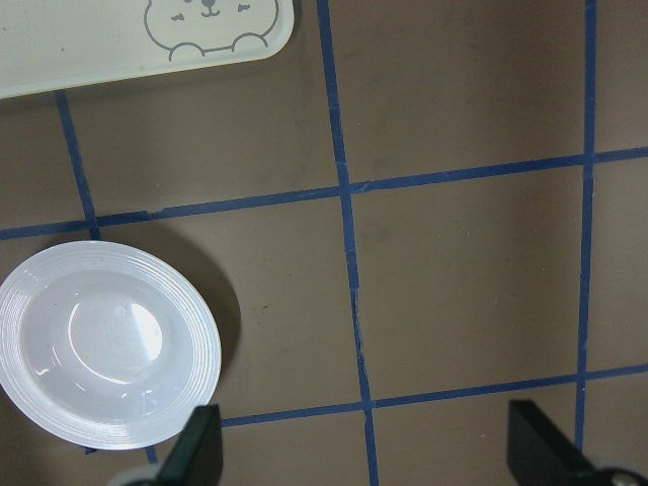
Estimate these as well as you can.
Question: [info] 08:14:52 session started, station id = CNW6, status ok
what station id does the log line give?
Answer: the station id in the log is CNW6.

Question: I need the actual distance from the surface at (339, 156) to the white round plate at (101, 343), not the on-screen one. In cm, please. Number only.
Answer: 30.6

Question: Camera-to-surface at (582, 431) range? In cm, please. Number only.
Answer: 53.7

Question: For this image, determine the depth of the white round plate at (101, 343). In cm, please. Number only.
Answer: 48.0

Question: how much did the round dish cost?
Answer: can't tell from the photo

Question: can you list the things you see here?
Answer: a white round plate, a pale tray with a cartoon animal drawing, a brown surface with blue grid lines, and two dark gripper fingers.

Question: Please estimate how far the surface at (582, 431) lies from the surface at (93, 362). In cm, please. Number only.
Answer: 54.3

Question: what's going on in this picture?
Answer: a round white plate and a pale tray with a cartoon animal face sit on a brown surface marked with a grid of blue lines, with dark gripper fingers at the bottom edge.

